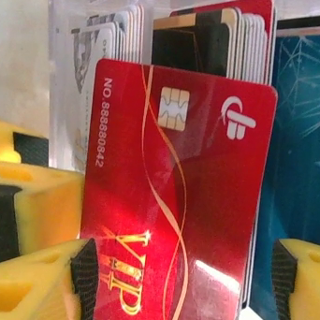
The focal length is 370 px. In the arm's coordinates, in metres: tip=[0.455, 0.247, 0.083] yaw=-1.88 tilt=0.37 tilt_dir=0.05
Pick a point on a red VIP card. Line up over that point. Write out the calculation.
Red VIP card: pixel (173, 198)
Spot straight below the gripper: (188, 243)
Error right in the picture: about -0.004 m
Error up in the picture: about 0.012 m
Picture right, in the arm's axes = (cos(yaw), sin(yaw)) = (cos(-1.88), sin(-1.88)) = (-0.304, -0.953)
Picture up, in the arm's axes = (-sin(yaw), cos(yaw)) = (0.953, -0.304)
Move = error right * picture right + error up * picture up = -0.004 * (-0.304, -0.953) + 0.012 * (0.953, -0.304) = (0.013, 0.000) m
Target = tip + move = (0.455, 0.247) + (0.013, 0.000) = (0.468, 0.247) m
Distance to move = sqrt(0.013^2 + 0.000^2) = 0.013 m
Lined up before the move (within 0.02 m)? 0.013 < 0.02, so yes
